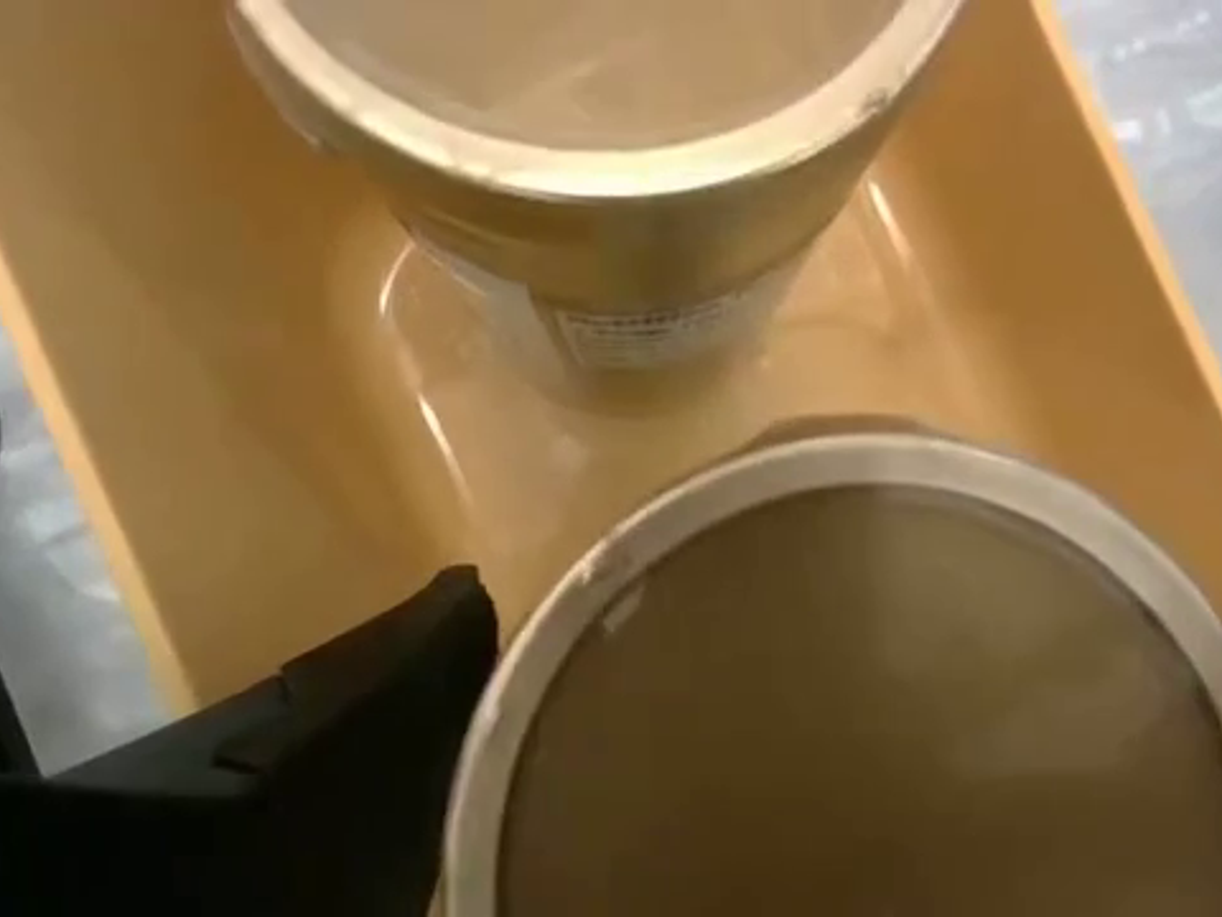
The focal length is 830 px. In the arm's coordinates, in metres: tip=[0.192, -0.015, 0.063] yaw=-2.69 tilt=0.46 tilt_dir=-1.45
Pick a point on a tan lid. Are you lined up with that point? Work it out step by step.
Tan lid: pixel (897, 709)
Going straight down, the gripper lands at: (773, 609)
Gap right in the image ≈ -0.001 m
Gap up in the image ≈ -0.005 m
Image right, in the arm's axes = (cos(yaw), sin(yaw)) = (cos(-2.69), sin(-2.69)) = (-0.900, -0.436)
Image up, in the arm's axes = (-sin(yaw), cos(yaw)) = (0.436, -0.900)
Move = gap right × image right + gap up × image up = -0.001 × (-0.900, -0.436) + (-0.005) × (0.436, -0.900) = (-0.001, 0.005) m
Goal = tip + move = (0.192, -0.015) + (-0.001, 0.005) = (0.191, -0.010) m
Distance to move = √((-0.001)² + 0.005²) = 0.005 m
Lined up (within 0.02 m)? 0.005 < 0.02, so yes
